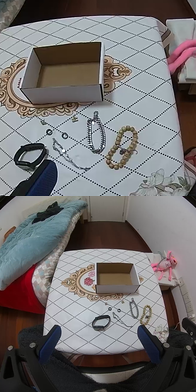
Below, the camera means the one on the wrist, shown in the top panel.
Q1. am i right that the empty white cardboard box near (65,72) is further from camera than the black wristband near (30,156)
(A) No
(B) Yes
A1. B

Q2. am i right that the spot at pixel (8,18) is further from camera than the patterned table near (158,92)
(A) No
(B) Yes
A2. B

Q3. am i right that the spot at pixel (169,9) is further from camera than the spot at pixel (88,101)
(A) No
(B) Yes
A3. B

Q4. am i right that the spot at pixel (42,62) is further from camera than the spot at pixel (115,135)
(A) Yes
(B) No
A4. A

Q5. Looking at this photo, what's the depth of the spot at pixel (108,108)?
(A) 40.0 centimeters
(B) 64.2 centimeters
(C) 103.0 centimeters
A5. A

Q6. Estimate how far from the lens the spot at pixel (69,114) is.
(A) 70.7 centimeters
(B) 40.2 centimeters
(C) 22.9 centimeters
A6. B

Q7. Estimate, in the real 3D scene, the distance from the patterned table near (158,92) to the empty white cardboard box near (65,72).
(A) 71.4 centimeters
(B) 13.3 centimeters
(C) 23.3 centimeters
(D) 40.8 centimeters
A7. C

